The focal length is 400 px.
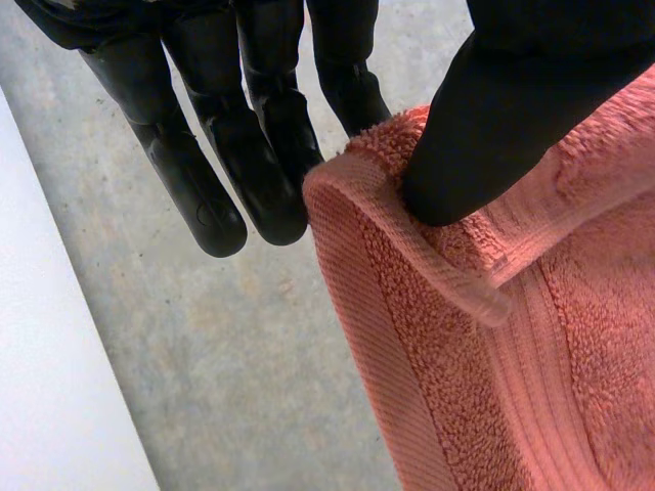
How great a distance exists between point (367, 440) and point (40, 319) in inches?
21.27

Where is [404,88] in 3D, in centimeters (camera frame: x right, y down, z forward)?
(14.5, -30.6, 76.1)

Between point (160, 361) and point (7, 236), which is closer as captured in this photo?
point (7, 236)

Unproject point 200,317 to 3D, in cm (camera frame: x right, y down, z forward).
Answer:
(-22.1, 11.8, 69.1)

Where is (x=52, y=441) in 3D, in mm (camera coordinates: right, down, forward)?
(-324, 227, 468)

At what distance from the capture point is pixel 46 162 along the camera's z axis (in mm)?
692

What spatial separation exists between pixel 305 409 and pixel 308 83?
0.597 m

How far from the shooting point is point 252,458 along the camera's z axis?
67.5cm

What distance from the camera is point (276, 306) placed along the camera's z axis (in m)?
0.706

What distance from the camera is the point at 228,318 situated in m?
0.695

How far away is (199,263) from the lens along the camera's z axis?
70.0 cm

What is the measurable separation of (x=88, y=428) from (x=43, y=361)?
11.0 cm

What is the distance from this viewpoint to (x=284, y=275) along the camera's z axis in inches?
28.07

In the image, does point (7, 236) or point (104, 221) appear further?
point (104, 221)

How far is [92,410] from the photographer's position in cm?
56.3

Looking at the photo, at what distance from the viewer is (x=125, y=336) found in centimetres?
67.5

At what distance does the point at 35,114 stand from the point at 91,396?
49.8 cm

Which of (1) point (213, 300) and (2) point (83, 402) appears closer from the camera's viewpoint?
(2) point (83, 402)

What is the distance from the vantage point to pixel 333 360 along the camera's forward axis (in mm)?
705

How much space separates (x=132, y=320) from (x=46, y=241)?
18.2 centimetres

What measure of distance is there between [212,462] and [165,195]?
0.464m
